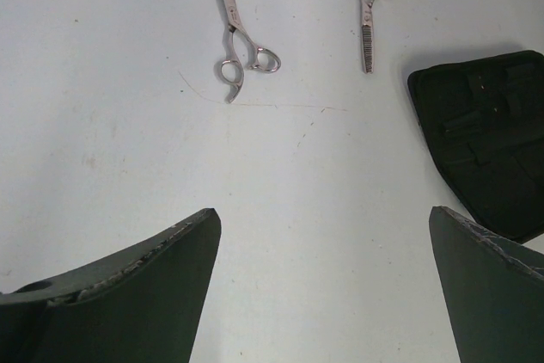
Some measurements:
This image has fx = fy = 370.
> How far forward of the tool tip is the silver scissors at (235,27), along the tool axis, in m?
approximately 0.258 m
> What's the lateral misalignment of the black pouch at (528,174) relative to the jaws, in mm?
227 mm right
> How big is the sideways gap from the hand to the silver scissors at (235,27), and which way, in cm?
8.8 cm left
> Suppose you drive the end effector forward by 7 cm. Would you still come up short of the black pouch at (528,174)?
yes
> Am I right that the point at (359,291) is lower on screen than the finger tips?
yes
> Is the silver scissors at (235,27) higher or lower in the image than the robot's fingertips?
higher
